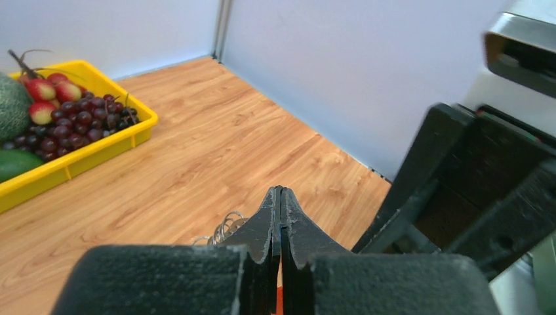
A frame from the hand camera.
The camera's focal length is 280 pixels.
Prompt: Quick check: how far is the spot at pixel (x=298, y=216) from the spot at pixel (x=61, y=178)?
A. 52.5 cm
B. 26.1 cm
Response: A

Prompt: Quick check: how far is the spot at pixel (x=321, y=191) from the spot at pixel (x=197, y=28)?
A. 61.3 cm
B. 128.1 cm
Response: A

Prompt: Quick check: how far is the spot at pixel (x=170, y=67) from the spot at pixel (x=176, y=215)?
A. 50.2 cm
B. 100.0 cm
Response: A

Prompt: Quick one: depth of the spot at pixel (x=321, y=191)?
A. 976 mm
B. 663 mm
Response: B

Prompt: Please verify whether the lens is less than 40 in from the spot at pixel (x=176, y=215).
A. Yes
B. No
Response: A

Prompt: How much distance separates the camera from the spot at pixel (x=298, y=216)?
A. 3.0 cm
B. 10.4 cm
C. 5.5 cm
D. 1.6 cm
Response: B

